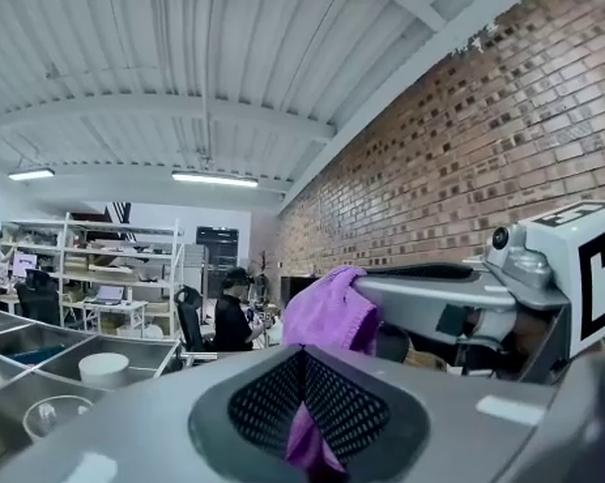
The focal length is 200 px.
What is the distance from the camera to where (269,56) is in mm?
1538

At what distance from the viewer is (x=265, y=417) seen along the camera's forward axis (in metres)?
0.068

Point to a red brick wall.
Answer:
(511, 119)

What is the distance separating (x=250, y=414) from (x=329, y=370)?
1.50 inches

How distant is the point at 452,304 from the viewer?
99mm

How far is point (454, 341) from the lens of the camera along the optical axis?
10.0 centimetres

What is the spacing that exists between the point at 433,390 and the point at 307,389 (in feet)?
0.208

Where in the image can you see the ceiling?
[209, 28]

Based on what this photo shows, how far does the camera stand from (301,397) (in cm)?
9.3

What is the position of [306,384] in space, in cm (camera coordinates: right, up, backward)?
(0.2, -7.7, -9.2)

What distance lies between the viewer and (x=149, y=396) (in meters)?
0.048

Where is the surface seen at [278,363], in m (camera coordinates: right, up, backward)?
(-0.011, -0.055, -0.081)

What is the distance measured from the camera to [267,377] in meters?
0.072

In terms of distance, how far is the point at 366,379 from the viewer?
0.067 meters
